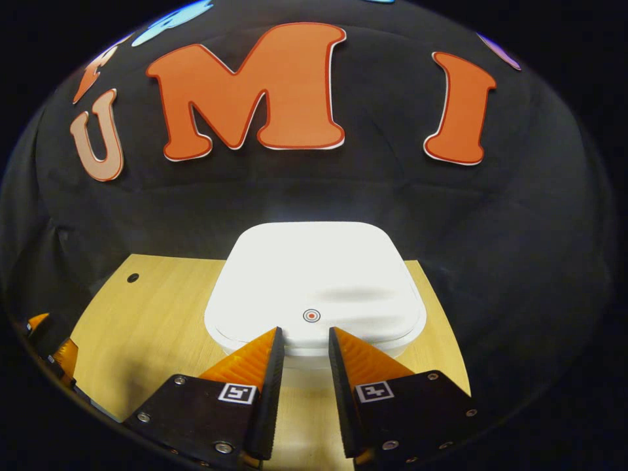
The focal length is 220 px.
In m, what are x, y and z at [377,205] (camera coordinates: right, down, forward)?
(0.135, -0.071, 0.427)

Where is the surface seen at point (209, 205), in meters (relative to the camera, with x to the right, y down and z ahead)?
(-0.234, -0.080, 0.431)

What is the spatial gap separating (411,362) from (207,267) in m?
0.609

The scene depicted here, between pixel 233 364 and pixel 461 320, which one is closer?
pixel 233 364

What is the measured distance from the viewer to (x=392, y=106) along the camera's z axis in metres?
0.263

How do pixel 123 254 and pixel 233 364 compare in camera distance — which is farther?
pixel 123 254

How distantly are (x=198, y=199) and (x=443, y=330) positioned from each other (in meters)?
0.665

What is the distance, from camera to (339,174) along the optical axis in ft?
1.224

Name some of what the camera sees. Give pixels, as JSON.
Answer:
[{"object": "lid", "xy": [313, 275]}]

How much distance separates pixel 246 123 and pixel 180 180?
0.208m

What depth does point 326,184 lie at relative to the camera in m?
0.391

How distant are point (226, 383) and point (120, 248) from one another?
88.4 cm

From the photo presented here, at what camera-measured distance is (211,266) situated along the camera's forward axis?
57.8 cm

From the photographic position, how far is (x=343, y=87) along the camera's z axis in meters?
0.244

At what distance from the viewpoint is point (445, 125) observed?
272 millimetres

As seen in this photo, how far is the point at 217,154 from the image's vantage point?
1.092 feet

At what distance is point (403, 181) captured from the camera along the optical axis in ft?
1.236

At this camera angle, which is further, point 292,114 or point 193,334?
point 193,334
